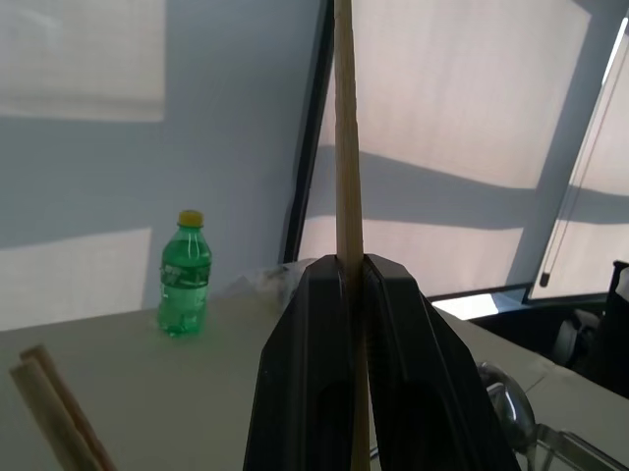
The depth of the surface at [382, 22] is 89.8 cm.
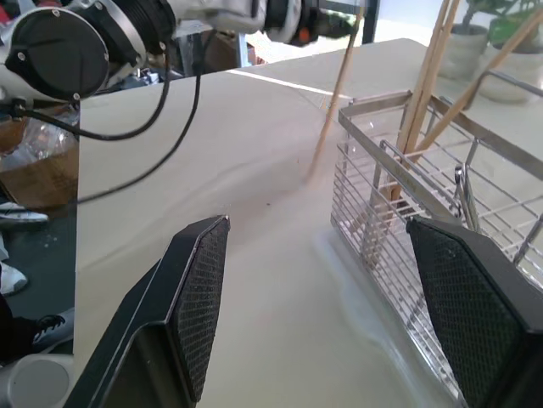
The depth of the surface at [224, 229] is 9.6 cm.
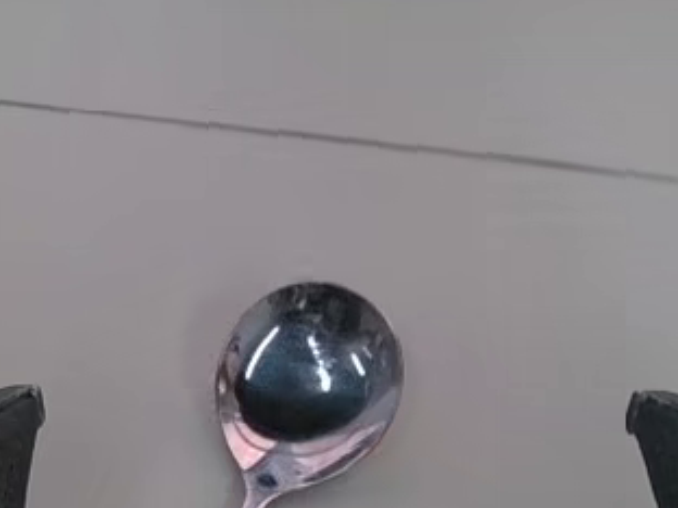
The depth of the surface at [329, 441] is 19.3 cm.
